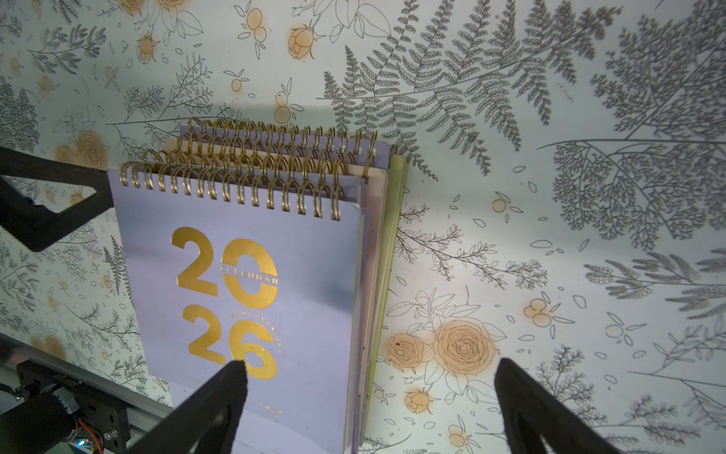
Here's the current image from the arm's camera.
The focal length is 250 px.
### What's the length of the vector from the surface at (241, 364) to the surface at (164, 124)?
21.3 cm.

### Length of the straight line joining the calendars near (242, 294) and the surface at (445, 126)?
14.9 cm.

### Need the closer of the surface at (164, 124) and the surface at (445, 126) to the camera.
The surface at (445, 126).

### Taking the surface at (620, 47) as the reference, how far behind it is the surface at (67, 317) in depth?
18.1 cm.

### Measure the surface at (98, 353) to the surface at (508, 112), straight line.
47.3 cm.

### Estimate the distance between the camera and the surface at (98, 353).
30.2 cm.

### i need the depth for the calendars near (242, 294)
14.0 cm.

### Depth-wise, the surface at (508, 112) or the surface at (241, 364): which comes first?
The surface at (241, 364).

